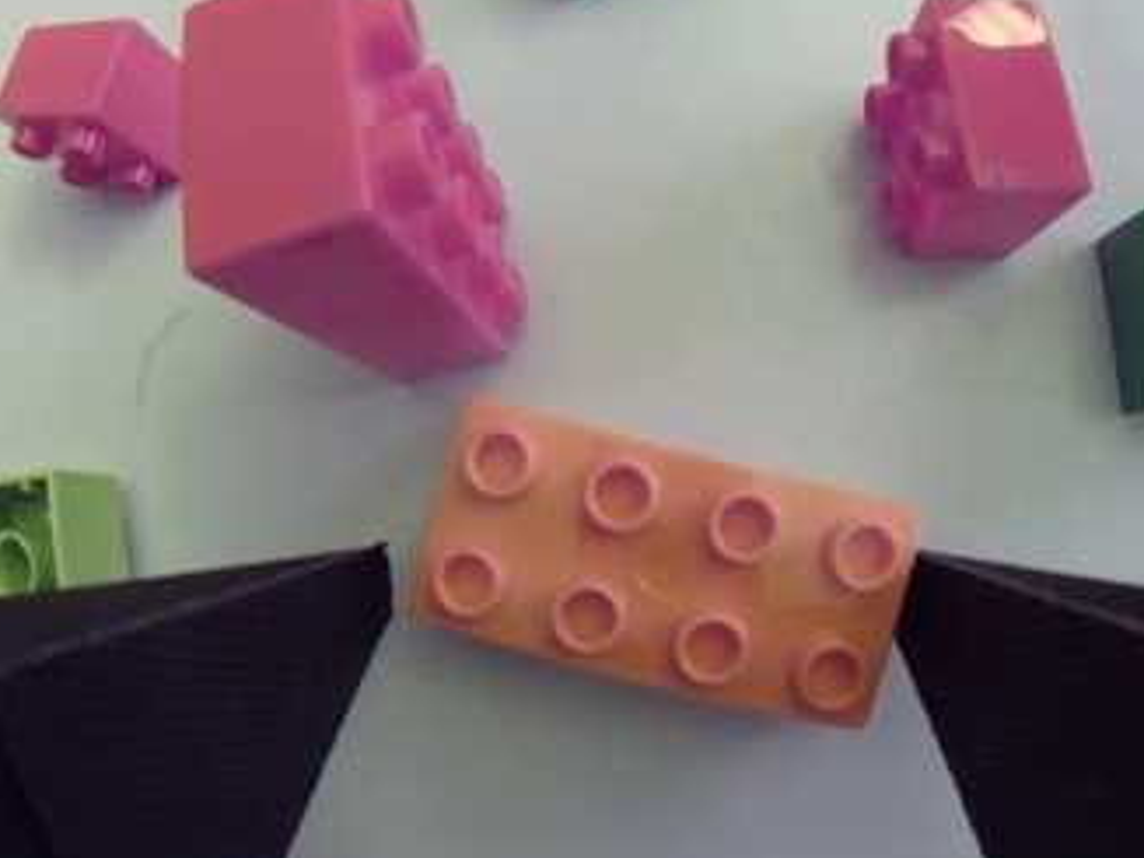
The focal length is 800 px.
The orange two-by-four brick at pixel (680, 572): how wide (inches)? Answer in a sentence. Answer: The true width of the orange two-by-four brick at pixel (680, 572) is 1.2 inches.
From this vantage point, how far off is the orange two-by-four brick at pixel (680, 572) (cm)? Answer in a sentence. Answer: The distance from the camera to the orange two-by-four brick at pixel (680, 572) is 9.6 centimetres.
